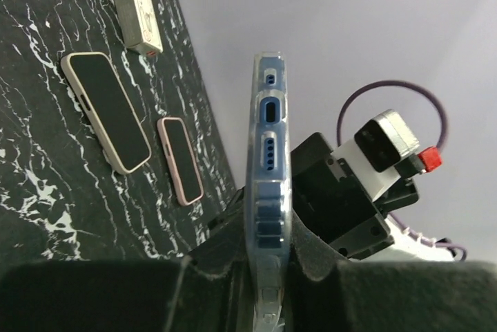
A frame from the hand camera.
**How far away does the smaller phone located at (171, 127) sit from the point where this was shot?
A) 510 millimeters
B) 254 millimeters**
A

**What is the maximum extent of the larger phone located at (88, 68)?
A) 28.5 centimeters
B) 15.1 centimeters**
B

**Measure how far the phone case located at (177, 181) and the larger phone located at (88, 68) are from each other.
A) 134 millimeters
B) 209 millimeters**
B

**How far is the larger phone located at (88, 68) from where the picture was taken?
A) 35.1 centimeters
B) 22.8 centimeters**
A

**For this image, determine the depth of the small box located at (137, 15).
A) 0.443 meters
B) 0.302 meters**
A

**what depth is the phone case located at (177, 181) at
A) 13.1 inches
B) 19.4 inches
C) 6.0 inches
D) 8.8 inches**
B

